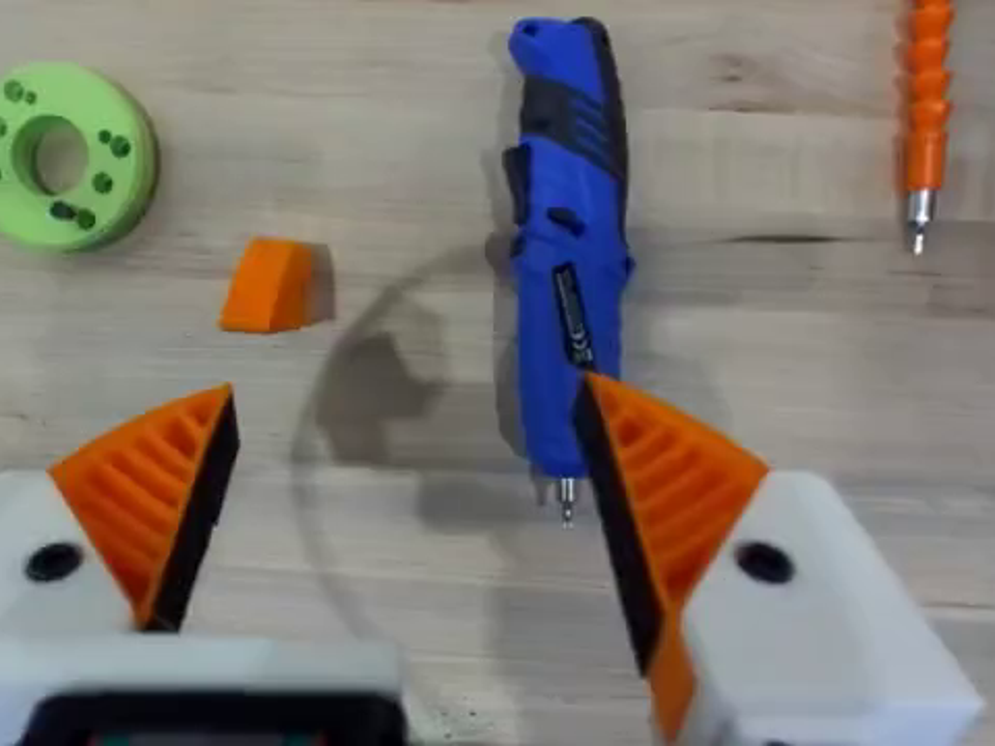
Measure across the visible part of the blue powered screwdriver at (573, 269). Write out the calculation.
Actual span ~ 5.0 cm
Endpoints: (514, 272), (630, 268)
Span in pixels = sqrt((630 - 514)**2 + (272 - 268)**2) = 116 px
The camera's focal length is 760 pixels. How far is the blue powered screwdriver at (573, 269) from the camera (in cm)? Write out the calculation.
Distance from the camera = focal length * actual span / span in pixels = 760 * 5.0 / 116 = 32.8 cm
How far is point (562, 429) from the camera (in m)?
0.33
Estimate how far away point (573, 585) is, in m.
0.38
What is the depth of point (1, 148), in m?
0.36
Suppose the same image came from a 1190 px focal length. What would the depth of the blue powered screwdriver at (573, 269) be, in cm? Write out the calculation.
Distance from the camera = focal length * actual span / span in pixels = 1190 * 5.0 / 116 = 51.3 cm
